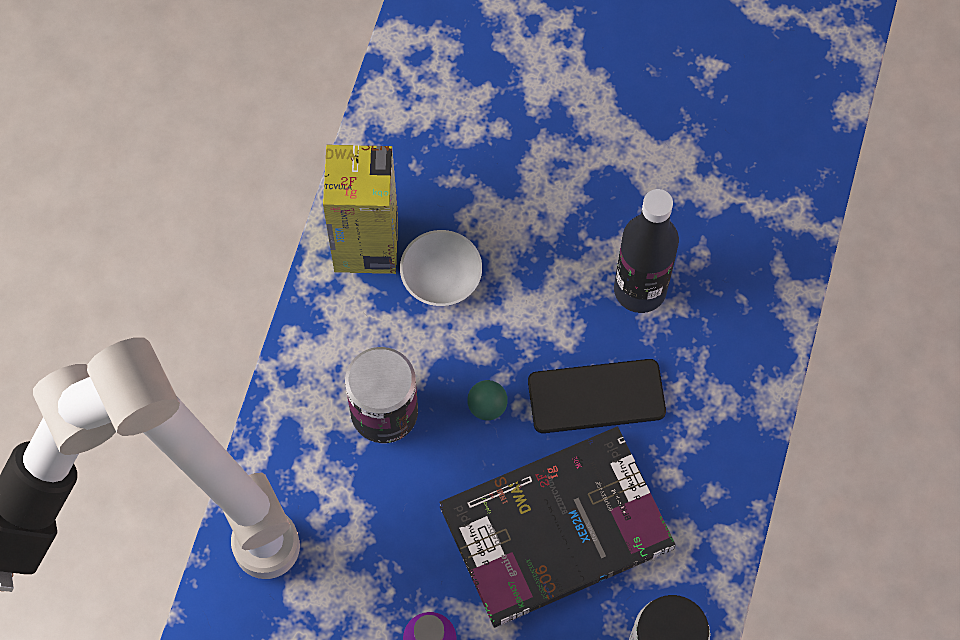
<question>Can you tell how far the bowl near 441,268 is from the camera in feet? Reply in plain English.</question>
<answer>I'd estimate 7.4 ft.</answer>
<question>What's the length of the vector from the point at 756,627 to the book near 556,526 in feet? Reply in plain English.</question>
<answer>I get 3.2 ft.</answer>
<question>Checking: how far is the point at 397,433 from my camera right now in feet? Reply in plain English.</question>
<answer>About 7.1 ft.</answer>
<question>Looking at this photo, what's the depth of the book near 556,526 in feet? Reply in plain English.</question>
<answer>It's roughly 7.0 ft from the lens.</answer>
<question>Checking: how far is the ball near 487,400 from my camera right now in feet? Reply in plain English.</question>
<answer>The camera is 7.1 ft from the ball near 487,400.</answer>
